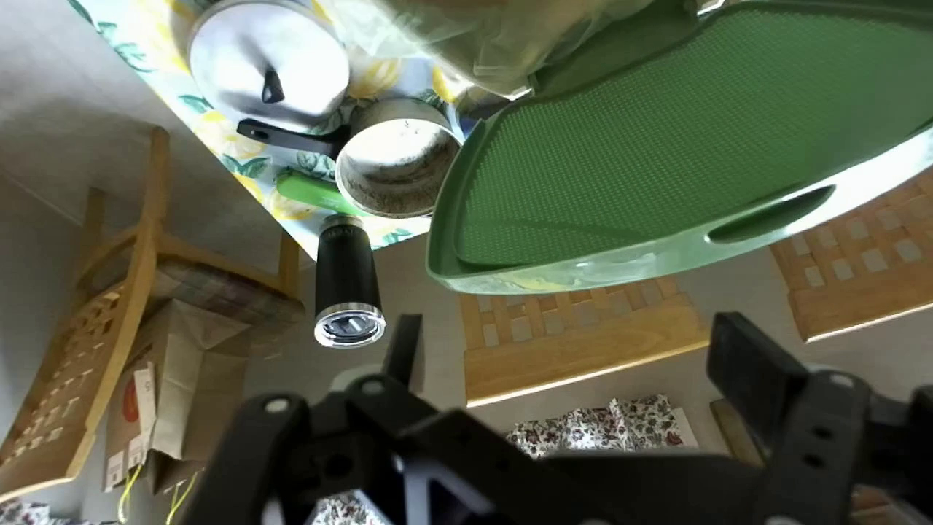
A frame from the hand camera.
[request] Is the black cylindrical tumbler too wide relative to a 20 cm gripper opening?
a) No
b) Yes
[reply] a) No
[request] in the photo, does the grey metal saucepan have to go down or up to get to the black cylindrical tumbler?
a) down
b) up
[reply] a) down
